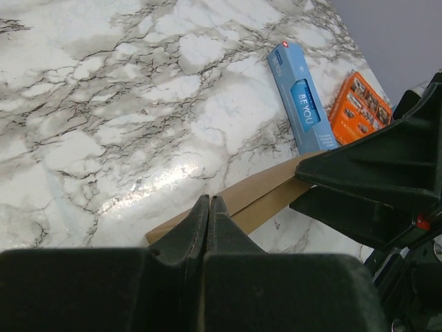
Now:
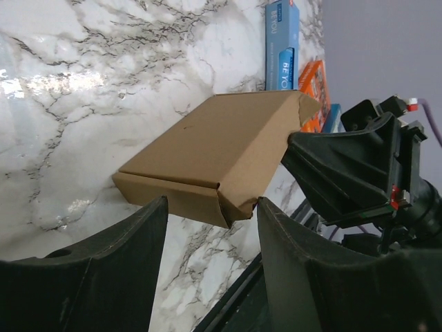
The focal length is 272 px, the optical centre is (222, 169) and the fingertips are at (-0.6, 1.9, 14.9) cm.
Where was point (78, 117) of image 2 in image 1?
[107, 207]
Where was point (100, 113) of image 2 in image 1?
[124, 199]
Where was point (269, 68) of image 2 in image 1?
[287, 105]
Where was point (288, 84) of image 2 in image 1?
[311, 112]
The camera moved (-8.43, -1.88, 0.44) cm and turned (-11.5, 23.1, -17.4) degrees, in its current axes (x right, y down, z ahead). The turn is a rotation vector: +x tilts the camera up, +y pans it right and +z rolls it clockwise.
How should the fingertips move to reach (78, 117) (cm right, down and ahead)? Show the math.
In image 1: (107, 207)
Lens distortion: small
With the camera's turn undone = (107, 207) rotated by (11.5, -23.1, 17.4) degrees = (-59, 87)
Parallax in x = -59 - 78 = -137 px
Pixels from centre = -59 - 222 = -281 px
Depth = (focal length * move right - pixels from centre * move ahead) / parallax = (272 * (-8.43) - (-281) * 0.44) / (-137) = (-2292.96 - (-123.64)) / (-137) = -2169.32 / (-137) = 15.8 cm
Right of the camera ~ -8.5 cm
Down from the camera ~ -3.1 cm
Offset = (right, down, depth) - fingertips = (-8.5, -3.1, 15.8) - (-0.6, 1.9, 14.9) = (-7.9, -5.0, 0.9) cm
If I closed now, would that point be between the fingertips? no
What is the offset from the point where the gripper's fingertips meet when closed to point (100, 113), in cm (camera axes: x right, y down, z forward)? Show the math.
In image 1: (124, 199)
Lens distortion: small
With the camera's turn undone = (124, 199) rotated by (11.5, -23.1, 17.4) degrees = (-28, 85)
Parallax in x = -28 - 100 = -128 px
Pixels from centre = -28 - 222 = -250 px
Depth = (focal length * move right - pixels from centre * move ahead) / parallax = (272 * (-8.43) - (-250) * 0.44) / (-128) = (-2292.96 - (-110)) / (-128) = -2182.96 / (-128) = 17.1 cm
Right of the camera = (x - centre x) * depth / focal length = (100 - 222) * 17.1 / 272 = -7.7 cm
Down from the camera = (y - centre y) * depth / focal length = (113 - 169) * 17.1 / 272 = -3.5 cm
Offset = (right, down, depth) - fingertips = (-7.7, -3.5, 17.1) - (-0.6, 1.9, 14.9) = (-7.1, -5.4, 2.2) cm
If I closed now, would that point be between the fingertips? no
